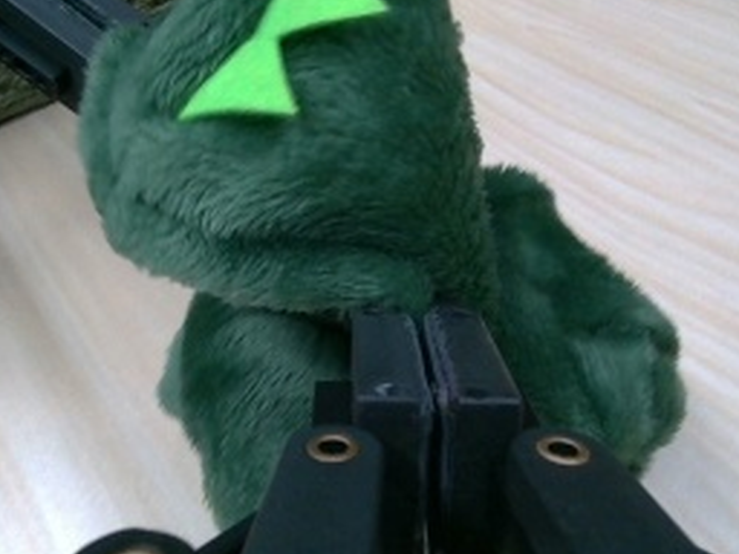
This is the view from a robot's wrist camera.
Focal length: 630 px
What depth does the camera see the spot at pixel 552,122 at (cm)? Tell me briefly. About 29.4 cm from the camera.
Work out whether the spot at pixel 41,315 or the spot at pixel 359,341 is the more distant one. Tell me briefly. The spot at pixel 41,315 is further away.
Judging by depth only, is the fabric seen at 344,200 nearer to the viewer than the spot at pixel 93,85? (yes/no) Yes.
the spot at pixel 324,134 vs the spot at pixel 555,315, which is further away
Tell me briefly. The spot at pixel 555,315, I'd say.
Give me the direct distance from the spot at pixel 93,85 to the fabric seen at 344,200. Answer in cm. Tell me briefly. About 5.8 cm.
